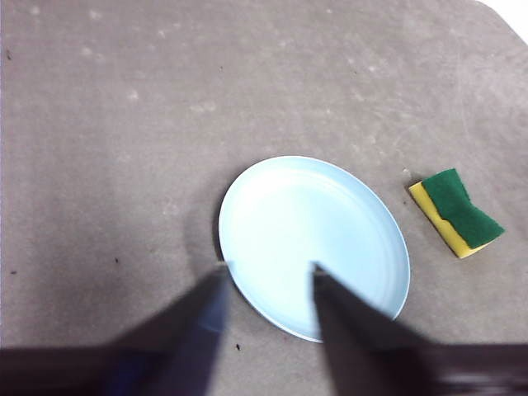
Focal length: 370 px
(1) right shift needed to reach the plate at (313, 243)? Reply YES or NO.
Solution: YES
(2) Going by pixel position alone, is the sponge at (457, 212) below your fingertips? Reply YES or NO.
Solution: NO
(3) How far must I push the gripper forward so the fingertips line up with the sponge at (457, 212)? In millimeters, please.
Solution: 291
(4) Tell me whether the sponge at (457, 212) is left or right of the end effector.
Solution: right
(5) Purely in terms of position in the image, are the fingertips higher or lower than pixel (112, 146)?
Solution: lower
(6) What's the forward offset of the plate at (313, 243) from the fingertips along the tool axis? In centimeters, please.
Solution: 22.9
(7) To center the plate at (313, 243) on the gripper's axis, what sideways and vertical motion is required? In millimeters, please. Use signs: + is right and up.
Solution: [45, -107]
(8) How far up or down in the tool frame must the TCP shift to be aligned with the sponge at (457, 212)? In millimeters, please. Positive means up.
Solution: -97
